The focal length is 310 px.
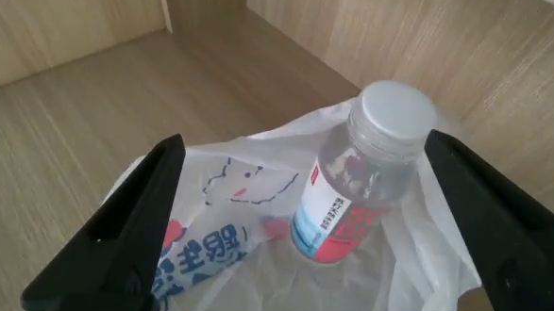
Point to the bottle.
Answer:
(356, 197)

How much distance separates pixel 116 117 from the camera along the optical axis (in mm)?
364

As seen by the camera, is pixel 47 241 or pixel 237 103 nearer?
pixel 47 241

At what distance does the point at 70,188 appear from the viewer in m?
0.304

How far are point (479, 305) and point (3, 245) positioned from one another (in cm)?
42.2

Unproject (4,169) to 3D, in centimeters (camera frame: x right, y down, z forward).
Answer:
(-27.0, 1.4, 30.6)

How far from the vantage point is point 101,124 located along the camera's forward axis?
35.5 cm

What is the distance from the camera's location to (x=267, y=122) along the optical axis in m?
0.395

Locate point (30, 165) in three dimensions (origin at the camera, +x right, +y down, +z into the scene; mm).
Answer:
(-249, 10, 312)

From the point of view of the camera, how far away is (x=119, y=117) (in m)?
0.365

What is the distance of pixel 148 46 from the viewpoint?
44.4cm

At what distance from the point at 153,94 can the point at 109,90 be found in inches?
2.05

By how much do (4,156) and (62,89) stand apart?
105mm

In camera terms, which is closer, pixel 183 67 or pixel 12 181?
pixel 12 181

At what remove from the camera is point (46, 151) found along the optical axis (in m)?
0.325

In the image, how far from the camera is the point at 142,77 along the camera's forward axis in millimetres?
409

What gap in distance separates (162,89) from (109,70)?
76 millimetres

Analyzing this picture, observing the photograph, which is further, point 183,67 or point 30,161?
point 183,67
